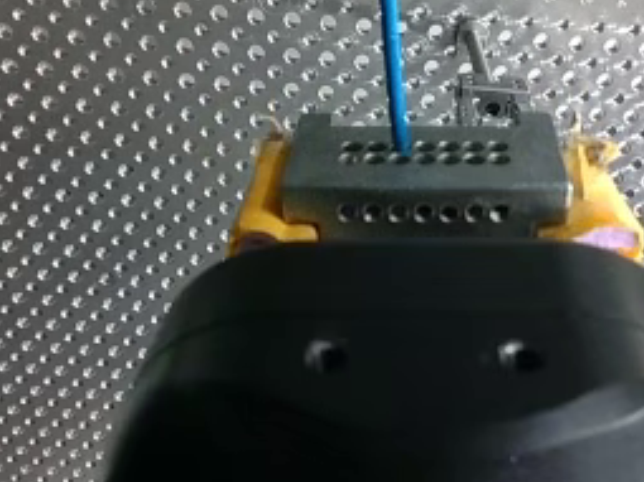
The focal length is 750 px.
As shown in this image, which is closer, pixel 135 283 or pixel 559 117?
pixel 559 117

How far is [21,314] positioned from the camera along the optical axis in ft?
1.78

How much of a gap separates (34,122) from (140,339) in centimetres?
16.5

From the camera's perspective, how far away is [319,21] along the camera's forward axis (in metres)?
0.42

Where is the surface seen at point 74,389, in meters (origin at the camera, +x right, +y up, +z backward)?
(-0.177, -0.107, -0.573)

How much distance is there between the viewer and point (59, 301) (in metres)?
0.53

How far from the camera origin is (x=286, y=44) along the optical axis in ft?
1.41

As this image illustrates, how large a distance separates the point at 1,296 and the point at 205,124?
0.20 meters

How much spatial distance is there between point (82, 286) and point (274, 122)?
0.18 meters

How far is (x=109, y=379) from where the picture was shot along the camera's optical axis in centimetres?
56.6

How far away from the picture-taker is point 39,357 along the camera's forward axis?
56.0cm

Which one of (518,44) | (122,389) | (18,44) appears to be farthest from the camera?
(122,389)

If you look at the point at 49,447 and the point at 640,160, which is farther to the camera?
the point at 49,447

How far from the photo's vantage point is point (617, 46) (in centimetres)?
41.3

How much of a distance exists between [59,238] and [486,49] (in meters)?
0.30

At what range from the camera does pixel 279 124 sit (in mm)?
445

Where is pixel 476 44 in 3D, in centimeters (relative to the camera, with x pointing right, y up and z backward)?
(8.0, 10.3, -38.7)
